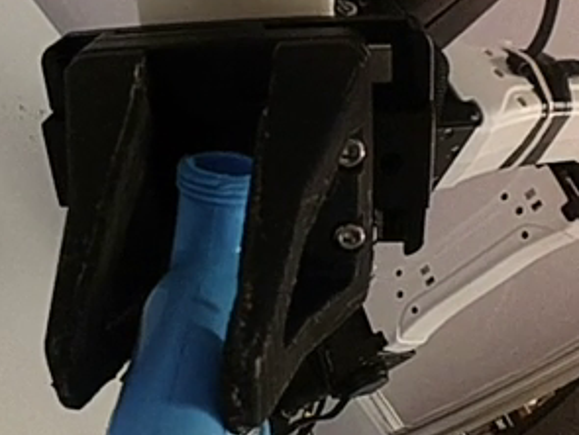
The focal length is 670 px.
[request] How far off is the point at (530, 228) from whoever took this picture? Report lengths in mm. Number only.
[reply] 483
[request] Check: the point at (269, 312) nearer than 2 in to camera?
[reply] no
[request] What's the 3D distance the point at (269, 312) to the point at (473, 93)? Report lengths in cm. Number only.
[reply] 23.7
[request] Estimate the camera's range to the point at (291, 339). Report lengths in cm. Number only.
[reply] 13.1
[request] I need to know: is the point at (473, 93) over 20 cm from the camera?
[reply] yes
